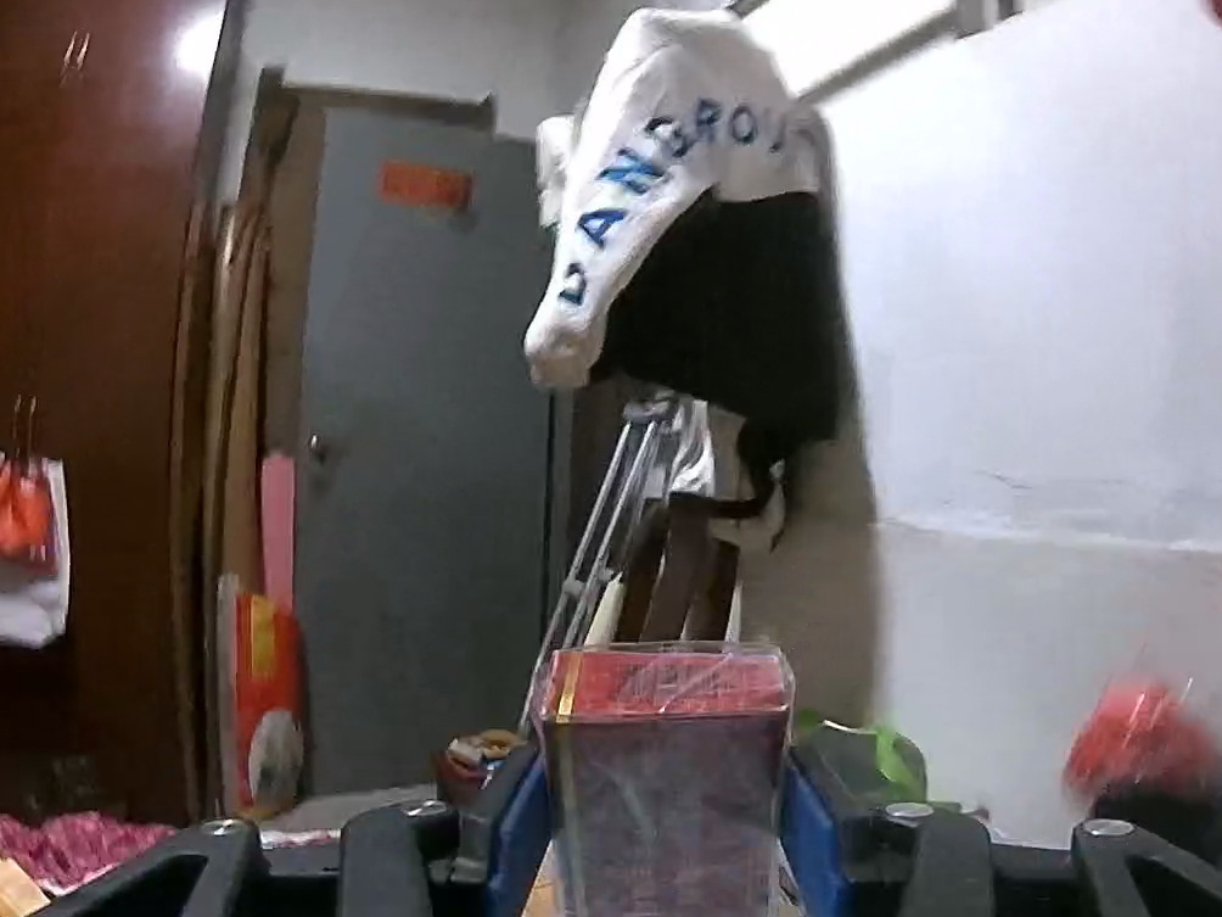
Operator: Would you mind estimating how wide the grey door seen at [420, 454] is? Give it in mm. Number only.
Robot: 751
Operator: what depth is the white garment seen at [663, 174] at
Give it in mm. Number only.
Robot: 1129
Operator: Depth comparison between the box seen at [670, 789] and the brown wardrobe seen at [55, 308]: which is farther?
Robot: brown wardrobe
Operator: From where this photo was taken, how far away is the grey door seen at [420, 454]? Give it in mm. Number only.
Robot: 2570
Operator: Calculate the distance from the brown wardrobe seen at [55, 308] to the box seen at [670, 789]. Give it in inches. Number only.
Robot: 91.6
